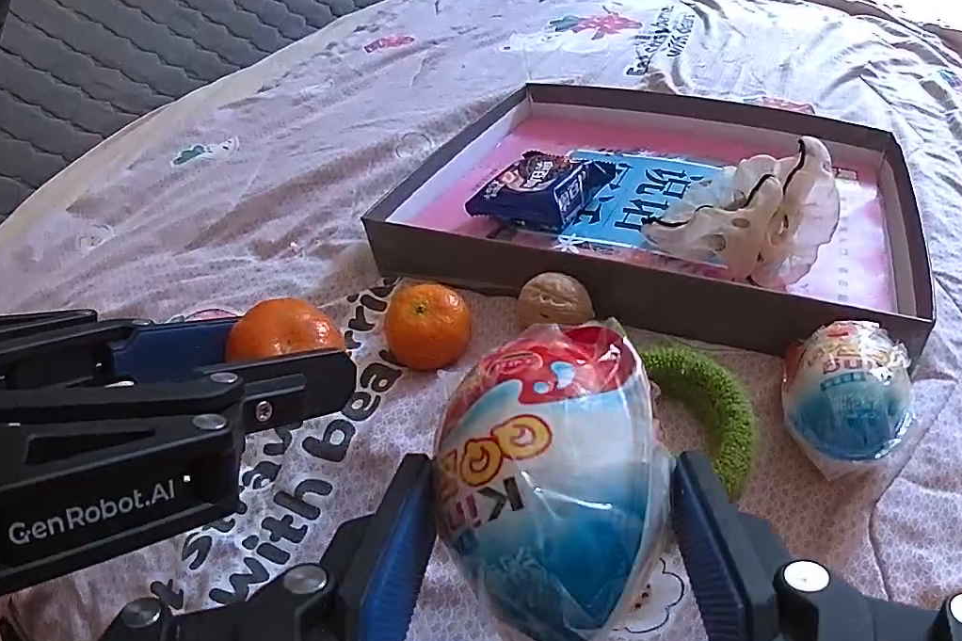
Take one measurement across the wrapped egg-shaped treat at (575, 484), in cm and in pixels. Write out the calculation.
Actual size ≈ 4.4 cm
Endpoints: (436, 517), (668, 463)
Size in the image = sqrt((668 - 436)^2 + (517 - 463)^2) = 238 px
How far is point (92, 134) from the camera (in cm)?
54.5
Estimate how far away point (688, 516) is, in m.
0.10
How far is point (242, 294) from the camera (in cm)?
31.2
